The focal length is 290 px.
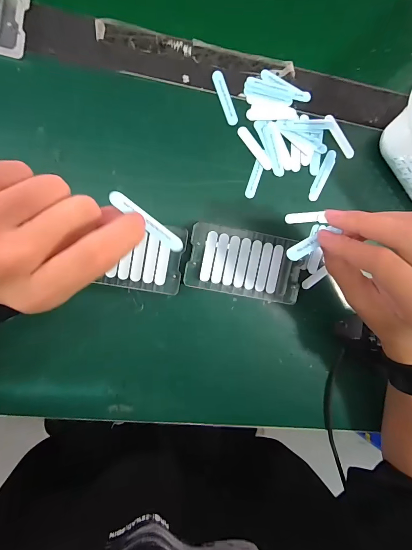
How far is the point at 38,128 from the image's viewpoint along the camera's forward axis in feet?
0.875

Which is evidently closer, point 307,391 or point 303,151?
point 303,151

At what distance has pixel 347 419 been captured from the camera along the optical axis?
340 mm

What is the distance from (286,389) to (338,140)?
0.281 metres

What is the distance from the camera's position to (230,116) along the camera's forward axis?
0.289m

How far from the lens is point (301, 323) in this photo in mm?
322

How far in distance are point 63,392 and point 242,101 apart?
13.72 inches

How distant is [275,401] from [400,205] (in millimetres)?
264

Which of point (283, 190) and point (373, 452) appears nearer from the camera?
point (283, 190)

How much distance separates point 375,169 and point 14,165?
0.341 metres

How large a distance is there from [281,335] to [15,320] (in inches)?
10.59

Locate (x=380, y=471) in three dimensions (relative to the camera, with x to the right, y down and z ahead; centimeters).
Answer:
(20.1, 22.6, 33.0)

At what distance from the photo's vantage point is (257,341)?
1.050ft

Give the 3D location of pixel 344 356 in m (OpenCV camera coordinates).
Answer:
(0.158, 0.093, 0.326)

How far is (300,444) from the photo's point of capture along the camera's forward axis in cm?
38.5

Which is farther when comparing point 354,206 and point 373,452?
point 373,452

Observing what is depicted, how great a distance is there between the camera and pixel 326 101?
0.300m

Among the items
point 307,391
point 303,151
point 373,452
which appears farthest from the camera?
point 373,452

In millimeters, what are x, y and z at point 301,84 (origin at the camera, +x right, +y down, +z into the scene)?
(98, -196, 294)

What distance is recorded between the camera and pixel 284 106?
0.294 metres

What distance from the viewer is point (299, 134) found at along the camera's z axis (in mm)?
298

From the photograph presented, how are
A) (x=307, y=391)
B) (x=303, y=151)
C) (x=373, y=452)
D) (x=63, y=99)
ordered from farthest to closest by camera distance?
(x=373, y=452), (x=307, y=391), (x=303, y=151), (x=63, y=99)

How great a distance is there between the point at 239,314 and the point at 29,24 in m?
0.339
